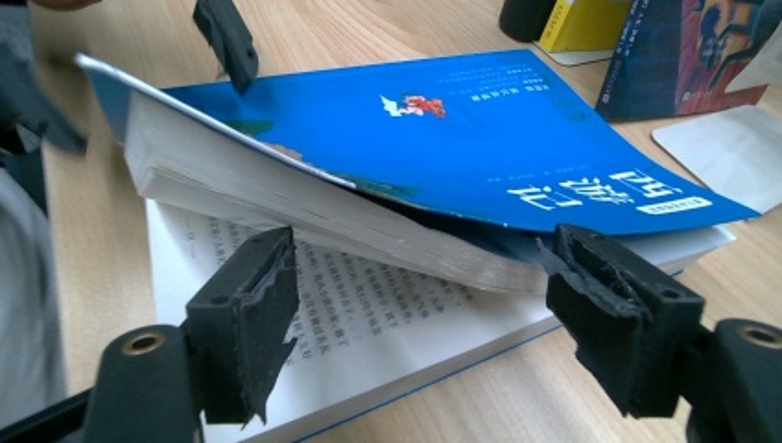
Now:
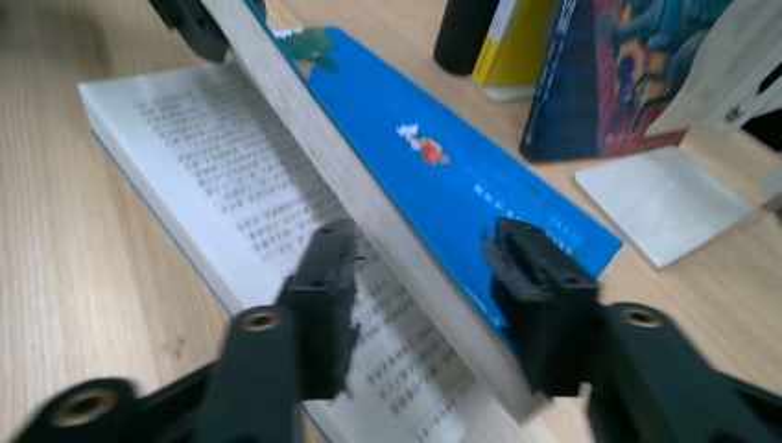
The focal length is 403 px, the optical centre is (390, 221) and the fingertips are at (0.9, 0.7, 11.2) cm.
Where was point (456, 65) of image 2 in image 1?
[523, 33]
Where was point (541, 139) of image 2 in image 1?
[619, 98]
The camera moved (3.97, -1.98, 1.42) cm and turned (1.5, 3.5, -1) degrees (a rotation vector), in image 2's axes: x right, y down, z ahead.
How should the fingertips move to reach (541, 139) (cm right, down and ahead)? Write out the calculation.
Match in image 1: (619, 98)
Lens distortion: small
Corrected for the turn = (619, 98) rotated by (-1.5, -3.5, 1) degrees = (588, 117)
Parallax in x = 588 - 541 = 47 px
Pixels from centre = 588 - 390 = 198 px
Depth = (focal length × move right - pixels from centre × move ahead) / parallax = (403 × 3.97 - 198 × 1.42) / 47 = (1599.91 - 281.16) / 47 = 1318.75 / 47 = 28.1 cm
Right of the camera = (x - centre x) × depth / focal length = (541 - 390) × 28.1 / 403 = 10.5 cm
Down from the camera = (y - centre y) × depth / focal length = (139 - 221) × 28.1 / 403 = -5.7 cm
From the fingertips = (right, down, depth) - fingertips = (10.5, -5.7, 28.1) - (0.9, 0.7, 11.2) = (9.6, -6.4, 16.9) cm
Between the fingers? no
